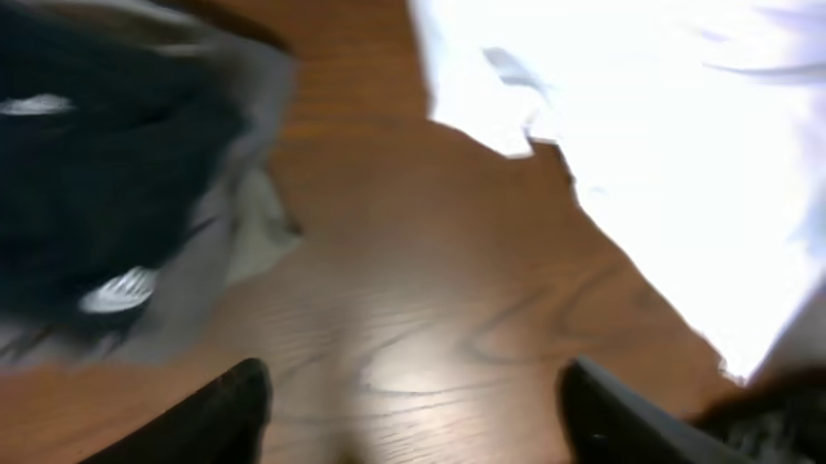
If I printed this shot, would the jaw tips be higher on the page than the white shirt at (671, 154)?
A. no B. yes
A

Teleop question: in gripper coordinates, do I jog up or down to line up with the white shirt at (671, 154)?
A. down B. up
A

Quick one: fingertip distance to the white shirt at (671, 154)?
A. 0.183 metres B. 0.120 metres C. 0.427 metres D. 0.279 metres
C

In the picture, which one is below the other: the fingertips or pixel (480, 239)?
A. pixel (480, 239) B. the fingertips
B

